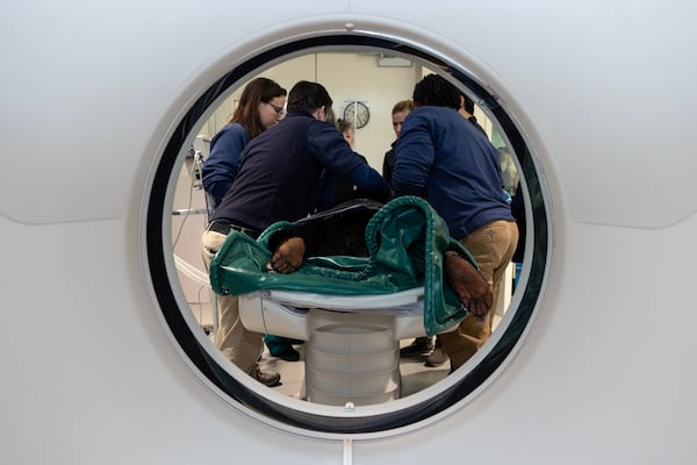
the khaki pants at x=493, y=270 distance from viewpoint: 390.6 centimeters
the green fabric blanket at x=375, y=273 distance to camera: 312.4 centimeters
